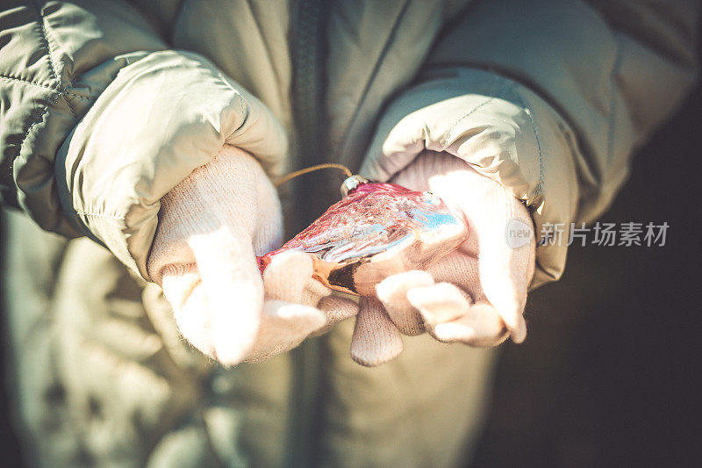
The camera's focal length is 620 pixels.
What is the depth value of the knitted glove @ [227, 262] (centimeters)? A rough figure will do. 27 cm.
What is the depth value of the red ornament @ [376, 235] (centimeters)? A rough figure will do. 31 cm.
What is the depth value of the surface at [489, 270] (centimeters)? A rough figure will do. 30 cm.
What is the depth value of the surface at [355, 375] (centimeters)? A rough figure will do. 44 cm.
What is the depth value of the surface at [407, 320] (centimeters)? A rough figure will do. 31 cm.
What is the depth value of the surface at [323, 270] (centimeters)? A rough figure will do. 31 cm.
